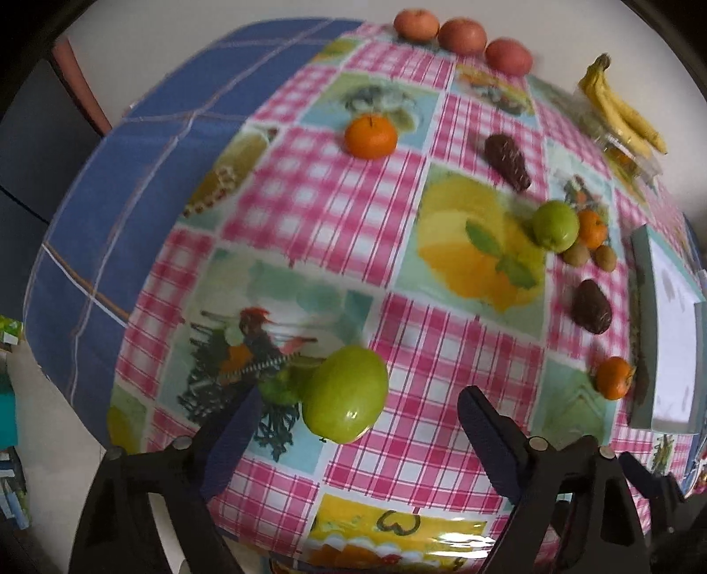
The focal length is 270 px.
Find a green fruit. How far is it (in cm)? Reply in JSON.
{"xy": [344, 395], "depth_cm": 11.6}
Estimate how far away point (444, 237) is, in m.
0.175
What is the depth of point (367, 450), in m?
0.142
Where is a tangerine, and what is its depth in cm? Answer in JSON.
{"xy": [371, 136], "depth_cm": 16.2}
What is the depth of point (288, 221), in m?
0.173
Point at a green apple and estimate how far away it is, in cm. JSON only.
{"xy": [556, 222], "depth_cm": 15.1}
